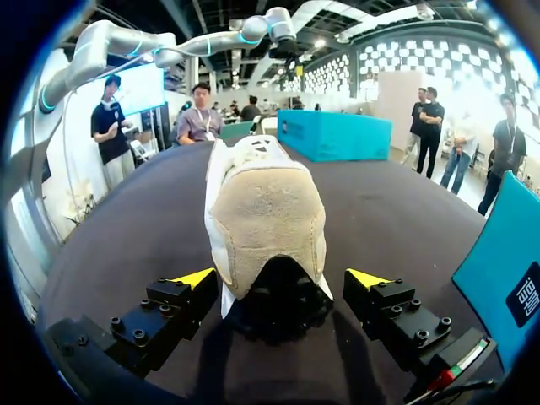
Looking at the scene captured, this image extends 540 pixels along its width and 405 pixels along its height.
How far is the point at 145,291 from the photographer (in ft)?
0.427

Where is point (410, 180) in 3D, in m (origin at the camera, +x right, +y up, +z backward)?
(0.345, 0.073, -0.381)

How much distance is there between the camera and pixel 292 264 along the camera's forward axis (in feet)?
0.254

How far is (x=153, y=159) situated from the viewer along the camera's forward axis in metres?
0.659

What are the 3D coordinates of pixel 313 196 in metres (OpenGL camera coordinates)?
(0.015, 0.005, -0.080)

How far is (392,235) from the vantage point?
20.4cm

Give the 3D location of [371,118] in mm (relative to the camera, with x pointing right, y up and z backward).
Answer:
(269, 265, -434)

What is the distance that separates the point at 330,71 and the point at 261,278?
748.2 centimetres

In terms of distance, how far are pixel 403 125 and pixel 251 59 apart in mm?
6385

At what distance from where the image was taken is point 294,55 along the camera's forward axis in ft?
1.655

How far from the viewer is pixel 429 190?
1.083 feet

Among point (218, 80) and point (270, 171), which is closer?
point (270, 171)

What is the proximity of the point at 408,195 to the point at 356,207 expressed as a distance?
0.505 ft

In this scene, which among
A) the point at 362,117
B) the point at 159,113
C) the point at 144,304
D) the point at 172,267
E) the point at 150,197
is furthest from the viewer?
the point at 159,113

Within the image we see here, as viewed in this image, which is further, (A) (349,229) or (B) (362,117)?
(B) (362,117)

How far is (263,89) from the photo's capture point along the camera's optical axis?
5909mm

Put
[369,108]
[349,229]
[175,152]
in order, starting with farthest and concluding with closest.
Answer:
[369,108]
[175,152]
[349,229]

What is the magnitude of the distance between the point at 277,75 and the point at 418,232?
25.827 feet

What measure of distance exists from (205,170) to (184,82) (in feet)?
21.086

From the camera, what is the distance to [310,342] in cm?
10.5

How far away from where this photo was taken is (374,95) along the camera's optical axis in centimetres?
427.2

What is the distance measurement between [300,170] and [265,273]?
50 millimetres

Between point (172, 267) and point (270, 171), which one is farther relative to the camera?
point (172, 267)
